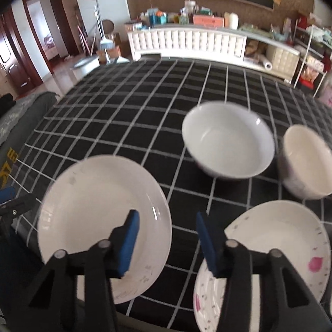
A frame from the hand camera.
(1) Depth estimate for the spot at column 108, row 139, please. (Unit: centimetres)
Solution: 24.7cm.
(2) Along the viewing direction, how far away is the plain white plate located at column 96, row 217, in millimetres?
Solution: 169mm.
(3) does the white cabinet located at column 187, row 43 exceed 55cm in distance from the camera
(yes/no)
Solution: Yes.
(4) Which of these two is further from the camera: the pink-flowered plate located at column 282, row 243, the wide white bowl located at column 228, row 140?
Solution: The wide white bowl.
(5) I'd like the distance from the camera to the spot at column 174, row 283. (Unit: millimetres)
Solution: 133mm.
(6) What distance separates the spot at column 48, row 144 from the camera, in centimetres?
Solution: 26.7cm.
